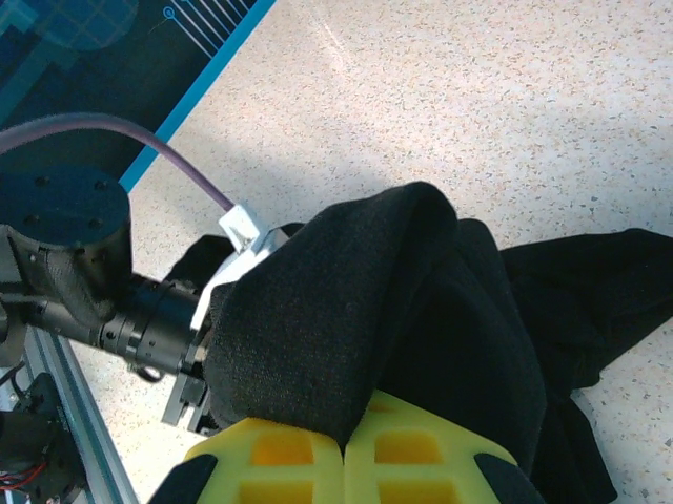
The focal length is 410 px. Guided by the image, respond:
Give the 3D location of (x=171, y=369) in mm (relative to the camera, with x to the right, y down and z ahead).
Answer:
(-107, 73, 263)

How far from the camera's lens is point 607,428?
24.5 centimetres

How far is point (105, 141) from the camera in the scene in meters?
0.686

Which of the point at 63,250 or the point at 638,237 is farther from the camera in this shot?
the point at 638,237

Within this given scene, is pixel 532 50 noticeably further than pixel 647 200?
Yes

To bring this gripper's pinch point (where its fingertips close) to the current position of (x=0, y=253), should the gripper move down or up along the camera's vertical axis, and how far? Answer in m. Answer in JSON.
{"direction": "up", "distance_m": 0.036}

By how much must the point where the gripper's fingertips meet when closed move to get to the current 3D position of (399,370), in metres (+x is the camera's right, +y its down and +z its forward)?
(0.014, -0.006, 0.011)

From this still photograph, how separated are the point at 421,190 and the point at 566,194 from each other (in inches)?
10.71

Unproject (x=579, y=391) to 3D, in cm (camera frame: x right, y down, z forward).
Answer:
(15.4, 8.6, 26.0)

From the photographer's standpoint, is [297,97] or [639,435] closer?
[639,435]

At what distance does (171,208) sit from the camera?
22.88 inches

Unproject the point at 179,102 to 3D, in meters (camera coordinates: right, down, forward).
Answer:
(-0.284, -0.276, 0.733)

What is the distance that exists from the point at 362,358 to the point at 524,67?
15.89 inches

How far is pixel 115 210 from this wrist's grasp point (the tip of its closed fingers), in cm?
18.5

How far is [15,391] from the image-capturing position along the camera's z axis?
54.4 centimetres

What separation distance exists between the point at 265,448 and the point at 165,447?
40.3 cm

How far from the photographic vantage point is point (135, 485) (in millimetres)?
406

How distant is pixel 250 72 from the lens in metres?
0.628

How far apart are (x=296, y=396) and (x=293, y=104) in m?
0.520

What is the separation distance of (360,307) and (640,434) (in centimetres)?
25.2

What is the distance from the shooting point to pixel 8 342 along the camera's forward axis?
0.784ft

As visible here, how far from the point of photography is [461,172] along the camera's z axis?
36.9 cm

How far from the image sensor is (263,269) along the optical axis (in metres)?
0.088

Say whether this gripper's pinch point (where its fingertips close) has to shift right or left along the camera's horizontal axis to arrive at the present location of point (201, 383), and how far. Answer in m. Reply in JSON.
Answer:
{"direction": "left", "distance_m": 0.084}

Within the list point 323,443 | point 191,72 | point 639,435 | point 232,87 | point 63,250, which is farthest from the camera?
point 191,72

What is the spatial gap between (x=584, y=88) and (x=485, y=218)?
140 millimetres

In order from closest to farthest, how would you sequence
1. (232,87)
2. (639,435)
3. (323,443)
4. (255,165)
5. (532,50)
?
1. (323,443)
2. (639,435)
3. (532,50)
4. (255,165)
5. (232,87)
